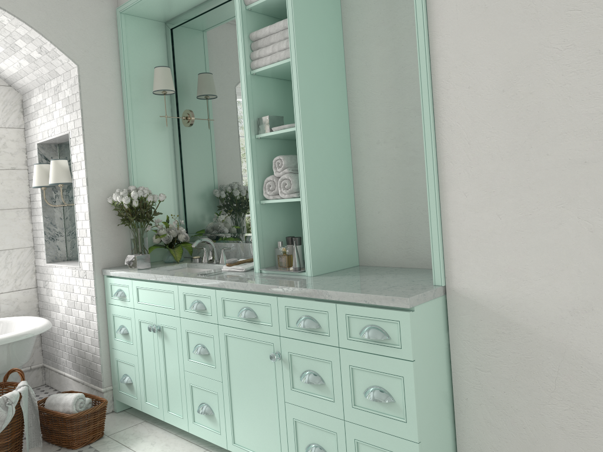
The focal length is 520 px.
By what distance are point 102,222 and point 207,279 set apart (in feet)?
4.75

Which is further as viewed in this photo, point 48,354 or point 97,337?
point 48,354

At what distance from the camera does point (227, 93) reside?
160 inches

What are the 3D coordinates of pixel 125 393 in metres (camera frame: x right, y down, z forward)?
(-1.35, 1.45, 4.00)

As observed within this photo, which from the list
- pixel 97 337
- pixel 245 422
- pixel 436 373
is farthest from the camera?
pixel 97 337

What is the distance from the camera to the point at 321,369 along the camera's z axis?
2.58 m

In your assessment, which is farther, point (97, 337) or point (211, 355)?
point (97, 337)

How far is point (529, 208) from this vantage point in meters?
2.14

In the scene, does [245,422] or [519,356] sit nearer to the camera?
[519,356]

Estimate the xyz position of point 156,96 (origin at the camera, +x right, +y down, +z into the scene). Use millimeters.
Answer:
(-1249, -923, 4489)

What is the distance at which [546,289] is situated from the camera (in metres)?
2.11

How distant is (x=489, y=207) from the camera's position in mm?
2253

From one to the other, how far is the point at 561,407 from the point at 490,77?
1.38m

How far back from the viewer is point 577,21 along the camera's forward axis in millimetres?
1976

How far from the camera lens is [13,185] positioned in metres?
4.80

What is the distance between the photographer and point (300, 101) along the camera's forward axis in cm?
296

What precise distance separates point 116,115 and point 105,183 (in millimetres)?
570

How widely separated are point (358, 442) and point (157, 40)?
3.61m

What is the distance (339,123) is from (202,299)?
1.38 m

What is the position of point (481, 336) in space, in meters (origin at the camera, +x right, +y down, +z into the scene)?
(0.80, 0.59, 2.31)

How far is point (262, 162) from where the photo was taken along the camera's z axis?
3335 millimetres

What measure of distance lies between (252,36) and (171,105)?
5.20 feet

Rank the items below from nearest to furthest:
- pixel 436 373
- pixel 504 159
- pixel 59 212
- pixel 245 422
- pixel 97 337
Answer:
pixel 504 159, pixel 436 373, pixel 245 422, pixel 97 337, pixel 59 212
